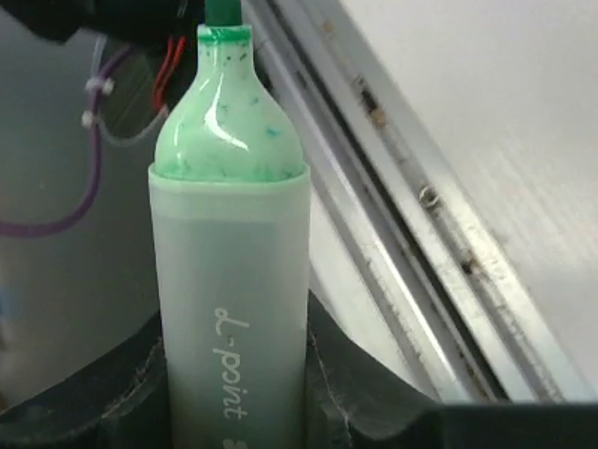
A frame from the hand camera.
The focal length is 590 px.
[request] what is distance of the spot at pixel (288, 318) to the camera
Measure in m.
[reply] 0.093 m
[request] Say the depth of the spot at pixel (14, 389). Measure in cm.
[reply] 47.0 cm
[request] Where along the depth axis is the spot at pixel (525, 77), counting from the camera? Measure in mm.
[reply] 229 mm
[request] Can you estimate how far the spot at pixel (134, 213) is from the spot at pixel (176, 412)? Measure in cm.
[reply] 29.6 cm
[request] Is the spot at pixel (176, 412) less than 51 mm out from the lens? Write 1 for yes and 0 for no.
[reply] 0
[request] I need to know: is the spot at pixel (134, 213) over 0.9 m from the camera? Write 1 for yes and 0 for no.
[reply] 0
